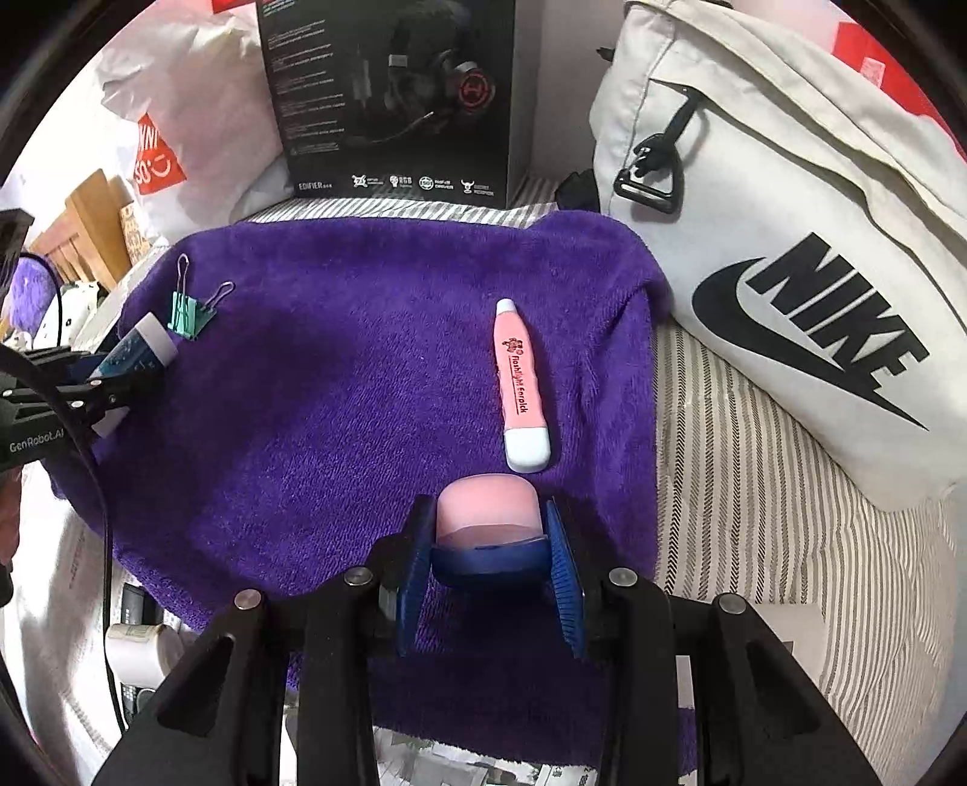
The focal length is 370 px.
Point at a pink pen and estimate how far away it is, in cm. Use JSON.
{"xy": [523, 387], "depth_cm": 14.7}
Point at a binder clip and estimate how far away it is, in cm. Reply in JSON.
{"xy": [191, 315], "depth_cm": 17.3}
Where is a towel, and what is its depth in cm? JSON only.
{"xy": [333, 393], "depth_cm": 15.8}
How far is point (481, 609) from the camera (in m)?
0.11
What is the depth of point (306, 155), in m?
0.24
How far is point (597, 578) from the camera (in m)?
0.08
